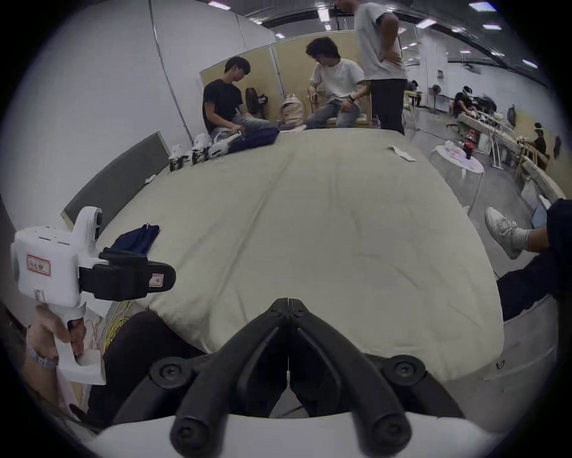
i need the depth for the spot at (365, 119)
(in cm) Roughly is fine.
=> 115
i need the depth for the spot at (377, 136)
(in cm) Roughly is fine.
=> 73
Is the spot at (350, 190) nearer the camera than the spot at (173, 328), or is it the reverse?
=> spot at (173, 328)
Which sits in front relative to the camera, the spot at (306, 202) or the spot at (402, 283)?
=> spot at (402, 283)
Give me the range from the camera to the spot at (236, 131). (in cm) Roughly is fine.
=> 105
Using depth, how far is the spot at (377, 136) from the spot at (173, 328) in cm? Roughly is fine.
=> 111
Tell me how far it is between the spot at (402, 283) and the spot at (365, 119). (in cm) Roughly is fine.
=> 145
